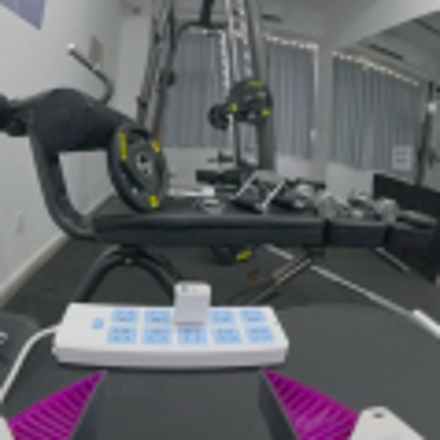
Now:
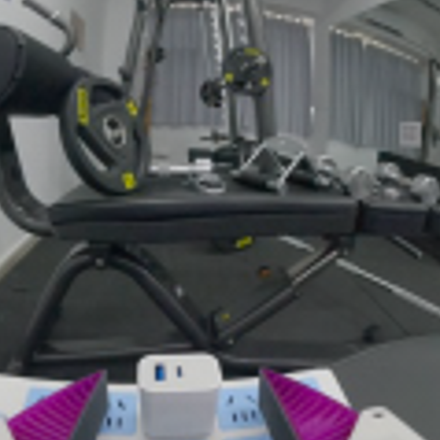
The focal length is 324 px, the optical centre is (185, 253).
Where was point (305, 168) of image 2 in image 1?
[285, 193]
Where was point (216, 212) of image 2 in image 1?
[215, 226]
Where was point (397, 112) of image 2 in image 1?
[397, 134]
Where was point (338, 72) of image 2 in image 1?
[340, 96]
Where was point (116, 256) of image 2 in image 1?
[140, 257]
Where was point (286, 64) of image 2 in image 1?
[290, 88]
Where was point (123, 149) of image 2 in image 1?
[150, 178]
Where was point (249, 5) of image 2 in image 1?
[254, 40]
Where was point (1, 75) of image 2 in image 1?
[75, 127]
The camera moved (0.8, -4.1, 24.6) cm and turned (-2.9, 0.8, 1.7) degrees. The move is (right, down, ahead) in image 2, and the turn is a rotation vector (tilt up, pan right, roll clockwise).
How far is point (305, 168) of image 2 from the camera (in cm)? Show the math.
Same point in image 1: (285, 193)
Lens distortion: too large to triangulate
Depth by eye ≈ 76.0 cm
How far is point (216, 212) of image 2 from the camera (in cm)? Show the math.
Same point in image 1: (215, 226)
Lens distortion: small
With the camera's turn undone = (215, 226) rotated by (2.9, -0.8, -1.7) degrees = (210, 209)
Disparity in x = 210 - 216 = -6 px, too small to triangulate
Depth by eye ≈ 58.6 cm
